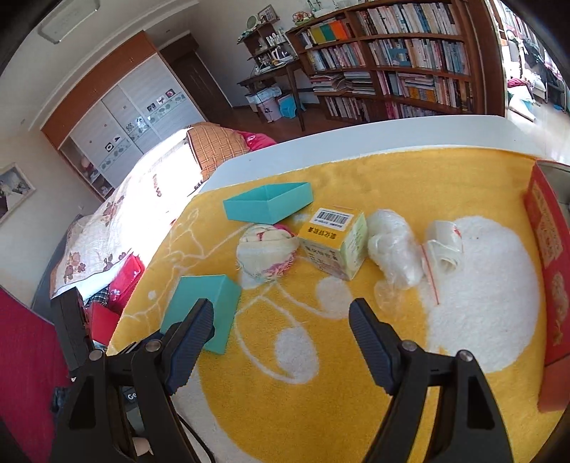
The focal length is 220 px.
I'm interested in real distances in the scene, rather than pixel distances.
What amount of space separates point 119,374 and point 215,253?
0.872 ft

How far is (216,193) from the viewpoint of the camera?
0.457m

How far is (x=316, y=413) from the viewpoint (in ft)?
0.424

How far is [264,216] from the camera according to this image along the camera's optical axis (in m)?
0.242

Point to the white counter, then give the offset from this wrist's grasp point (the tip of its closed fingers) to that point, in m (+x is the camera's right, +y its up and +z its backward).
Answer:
(356, 139), offset (0.143, 0.232, -0.232)

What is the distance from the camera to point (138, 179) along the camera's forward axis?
4.061 ft

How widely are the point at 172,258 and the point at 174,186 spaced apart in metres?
0.926

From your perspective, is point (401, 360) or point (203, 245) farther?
point (203, 245)

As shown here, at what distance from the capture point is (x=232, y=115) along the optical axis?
4126 mm

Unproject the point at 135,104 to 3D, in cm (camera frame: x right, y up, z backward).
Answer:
(-231.5, 221.6, -237.8)

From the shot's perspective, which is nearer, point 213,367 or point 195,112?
point 213,367

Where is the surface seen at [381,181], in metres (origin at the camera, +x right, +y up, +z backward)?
(0.134, 0.082, -0.260)

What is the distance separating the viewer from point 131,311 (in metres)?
0.325

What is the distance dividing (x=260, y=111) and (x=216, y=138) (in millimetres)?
1983

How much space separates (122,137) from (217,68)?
2499mm

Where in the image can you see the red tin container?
(550,264)

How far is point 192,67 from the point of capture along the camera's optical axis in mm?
3566

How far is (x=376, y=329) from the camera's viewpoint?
79 millimetres

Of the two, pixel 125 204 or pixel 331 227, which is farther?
pixel 125 204
